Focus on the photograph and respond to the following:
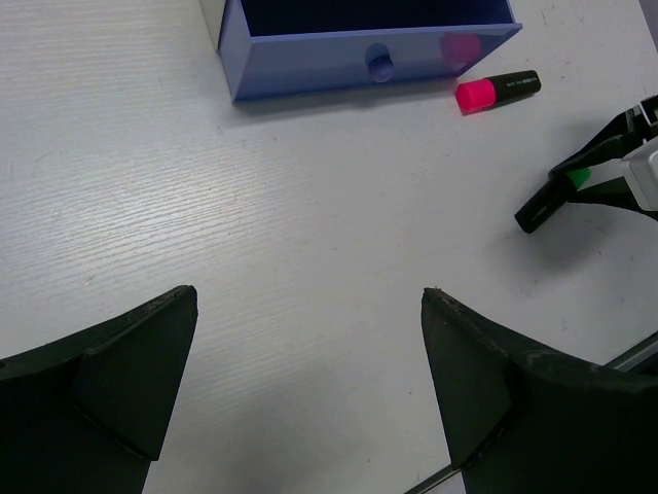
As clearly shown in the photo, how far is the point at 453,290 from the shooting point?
0.35m

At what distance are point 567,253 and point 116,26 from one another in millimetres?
443

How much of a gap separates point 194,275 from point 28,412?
0.704 feet

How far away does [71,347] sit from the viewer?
3.44 inches

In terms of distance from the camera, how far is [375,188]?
337mm

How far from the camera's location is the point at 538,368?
0.07m

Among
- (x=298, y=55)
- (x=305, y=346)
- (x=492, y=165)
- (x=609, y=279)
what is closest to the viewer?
(x=298, y=55)

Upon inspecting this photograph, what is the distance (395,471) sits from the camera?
31.0cm

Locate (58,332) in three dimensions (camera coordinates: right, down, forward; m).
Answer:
(-0.161, 0.050, 0.244)

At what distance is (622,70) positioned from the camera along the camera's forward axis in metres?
0.48

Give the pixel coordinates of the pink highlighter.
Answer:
(497,90)

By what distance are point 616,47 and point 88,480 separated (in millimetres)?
641

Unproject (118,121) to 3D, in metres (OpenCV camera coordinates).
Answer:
(-0.138, -0.088, 0.272)

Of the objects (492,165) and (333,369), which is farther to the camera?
(492,165)

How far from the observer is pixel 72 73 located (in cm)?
26.6

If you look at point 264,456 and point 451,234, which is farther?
point 451,234

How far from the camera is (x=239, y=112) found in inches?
11.95

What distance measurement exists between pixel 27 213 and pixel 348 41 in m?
0.23
